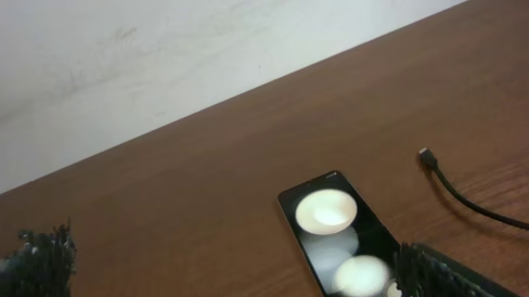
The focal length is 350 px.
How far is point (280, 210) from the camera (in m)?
0.356
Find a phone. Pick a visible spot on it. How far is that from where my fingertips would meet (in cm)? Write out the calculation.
Where the fingertips would meet: pixel (238, 258), depth: about 9.5 cm
Phone: pixel (348, 245), depth: about 28.6 cm
Ahead = object depth - fingertip depth = 28.6 - 9.5 = 19.1 cm
Right of the fingertips: about 8.7 cm
Down from the fingertips: about 5.7 cm
Total distance = sqrt(ahead^2 + right^2 + down^2) = sqrt(19.1^2 + 8.7^2 + 5.7^2) = 21.7 cm
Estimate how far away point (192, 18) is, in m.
0.564
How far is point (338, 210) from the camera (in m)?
0.320
